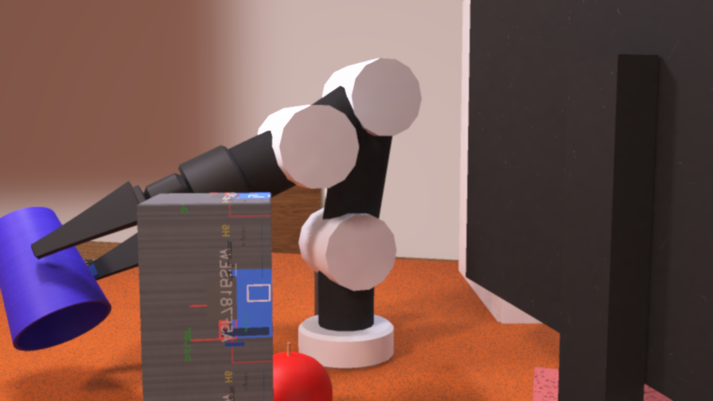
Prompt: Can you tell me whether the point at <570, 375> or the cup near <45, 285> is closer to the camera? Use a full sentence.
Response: Of the cup near <45, 285> and the point at <570, 375>, the one nearer the lens is the point at <570, 375>.

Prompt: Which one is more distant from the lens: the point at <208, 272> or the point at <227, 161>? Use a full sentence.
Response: Looking at the point at <208, 272> and the point at <227, 161>, the one further back is the point at <227, 161>.

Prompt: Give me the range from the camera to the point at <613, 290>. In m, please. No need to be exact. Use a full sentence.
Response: The camera depth at the point at <613, 290> is 0.37 metres.

